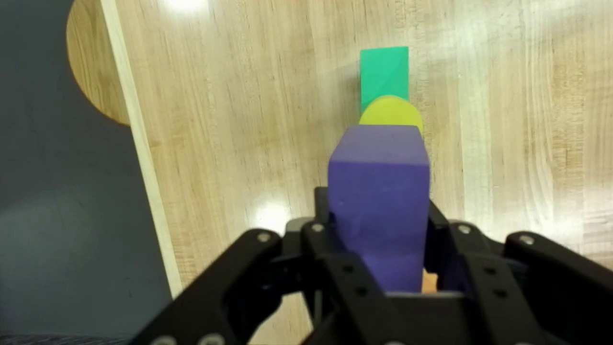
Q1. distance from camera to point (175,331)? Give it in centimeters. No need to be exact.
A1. About 8 cm

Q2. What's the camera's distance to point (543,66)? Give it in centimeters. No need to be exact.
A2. About 32 cm

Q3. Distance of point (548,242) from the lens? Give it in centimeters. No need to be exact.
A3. About 12 cm

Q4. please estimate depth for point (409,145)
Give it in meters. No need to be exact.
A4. About 0.15 m

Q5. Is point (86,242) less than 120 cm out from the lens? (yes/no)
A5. No

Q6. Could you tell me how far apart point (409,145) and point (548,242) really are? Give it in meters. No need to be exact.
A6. About 0.06 m

